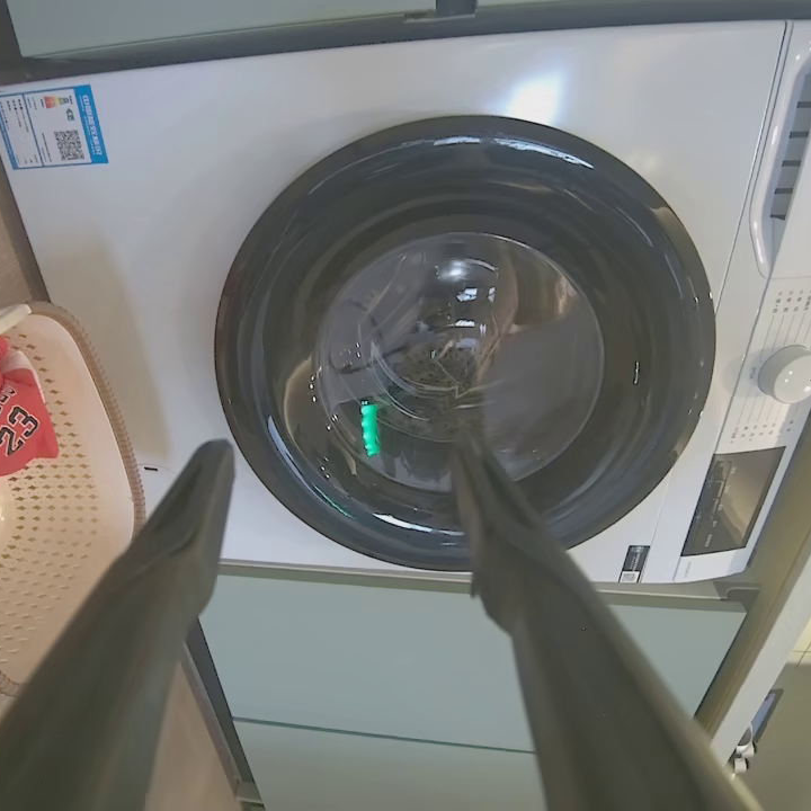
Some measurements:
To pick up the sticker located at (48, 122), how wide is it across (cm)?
7.0 cm
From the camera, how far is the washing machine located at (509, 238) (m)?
0.513 m
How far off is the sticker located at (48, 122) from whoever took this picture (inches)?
21.1 in
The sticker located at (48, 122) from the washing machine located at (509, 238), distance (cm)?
46.3 cm
